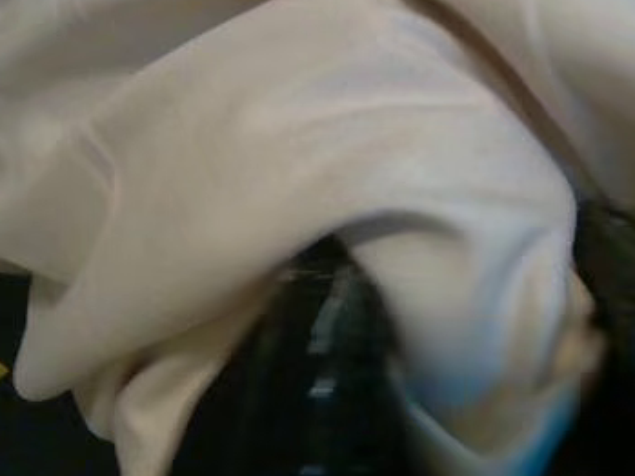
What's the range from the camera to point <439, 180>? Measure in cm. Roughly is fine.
Its depth is about 8 centimetres.

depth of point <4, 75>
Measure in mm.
Approximately 144 millimetres.

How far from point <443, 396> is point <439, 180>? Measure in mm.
22 millimetres

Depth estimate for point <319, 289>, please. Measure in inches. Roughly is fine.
3 inches from the camera.

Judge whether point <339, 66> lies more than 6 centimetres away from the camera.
yes

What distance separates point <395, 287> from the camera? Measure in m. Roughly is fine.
Roughly 0.08 metres from the viewpoint.

